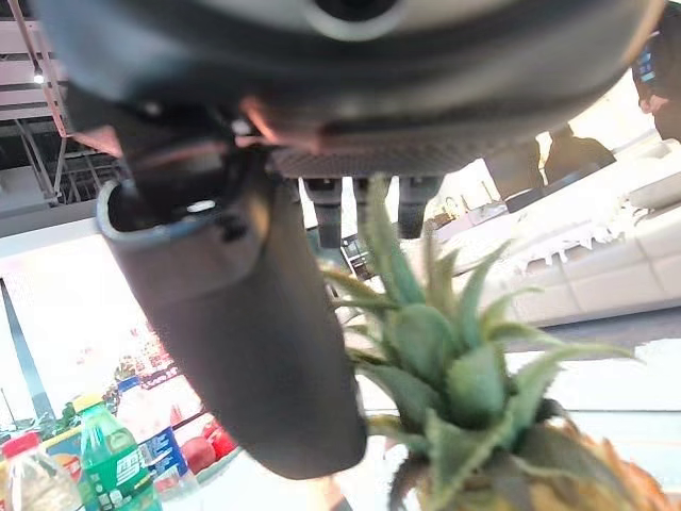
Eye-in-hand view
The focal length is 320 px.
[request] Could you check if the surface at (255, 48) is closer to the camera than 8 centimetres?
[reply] Yes.
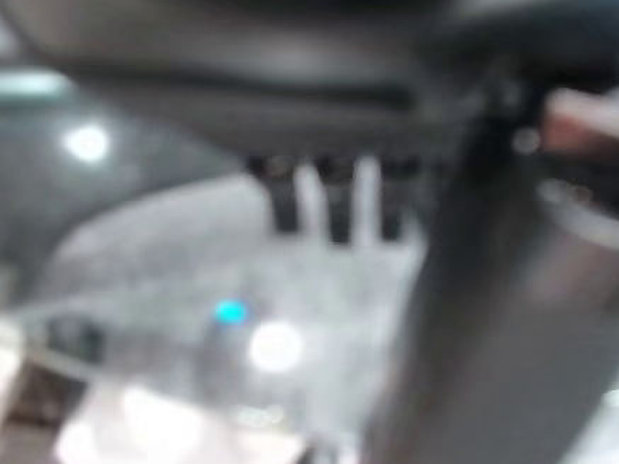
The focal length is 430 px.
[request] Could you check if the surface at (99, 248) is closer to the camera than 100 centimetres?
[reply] Yes.
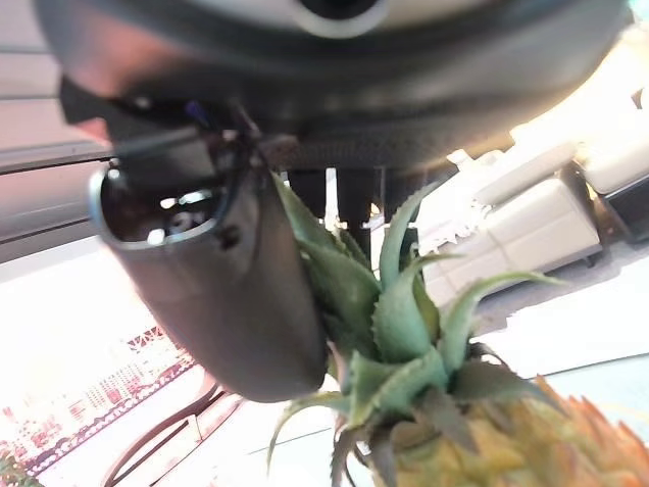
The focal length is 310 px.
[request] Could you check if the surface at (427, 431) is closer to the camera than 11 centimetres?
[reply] Yes.
